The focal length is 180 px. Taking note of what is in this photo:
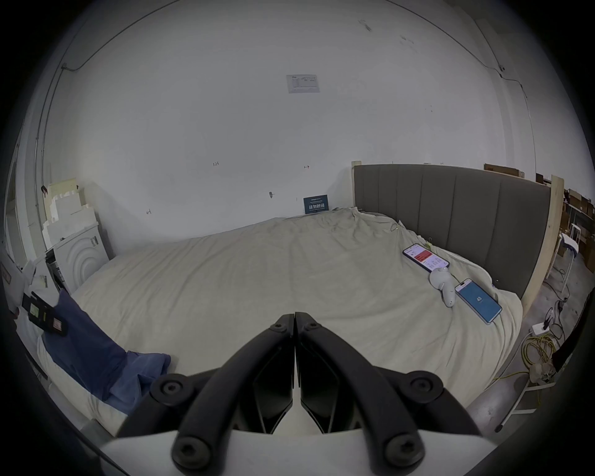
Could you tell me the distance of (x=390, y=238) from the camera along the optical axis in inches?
25.37

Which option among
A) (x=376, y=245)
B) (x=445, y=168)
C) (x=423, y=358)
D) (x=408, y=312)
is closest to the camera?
(x=423, y=358)

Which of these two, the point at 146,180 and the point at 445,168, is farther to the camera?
the point at 146,180

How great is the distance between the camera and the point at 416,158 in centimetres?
125.0

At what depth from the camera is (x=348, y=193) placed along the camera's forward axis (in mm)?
1266

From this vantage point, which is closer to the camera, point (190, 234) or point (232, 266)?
point (232, 266)

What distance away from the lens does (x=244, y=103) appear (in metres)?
0.923

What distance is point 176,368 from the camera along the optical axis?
248mm

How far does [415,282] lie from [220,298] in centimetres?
55.5

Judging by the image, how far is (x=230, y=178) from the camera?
1.090m

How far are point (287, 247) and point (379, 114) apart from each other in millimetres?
1286

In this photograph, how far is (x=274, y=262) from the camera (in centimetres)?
62.5

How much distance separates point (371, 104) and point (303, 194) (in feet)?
3.053

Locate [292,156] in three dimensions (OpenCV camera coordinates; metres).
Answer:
(-0.038, -0.554, 1.112)

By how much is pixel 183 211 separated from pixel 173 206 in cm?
9.4

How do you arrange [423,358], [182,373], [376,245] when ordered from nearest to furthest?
1. [423,358]
2. [182,373]
3. [376,245]

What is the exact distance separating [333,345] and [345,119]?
1.390 m

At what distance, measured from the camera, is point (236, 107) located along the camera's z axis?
92.6 centimetres

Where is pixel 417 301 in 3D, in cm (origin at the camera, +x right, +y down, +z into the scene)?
(29.4, 15.3, 35.1)

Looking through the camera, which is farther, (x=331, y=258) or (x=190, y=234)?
(x=190, y=234)

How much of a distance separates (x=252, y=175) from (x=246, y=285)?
0.835 metres

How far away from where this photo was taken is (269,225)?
107.5cm

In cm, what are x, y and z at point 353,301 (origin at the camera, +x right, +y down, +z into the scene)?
(13.8, 15.5, 40.3)
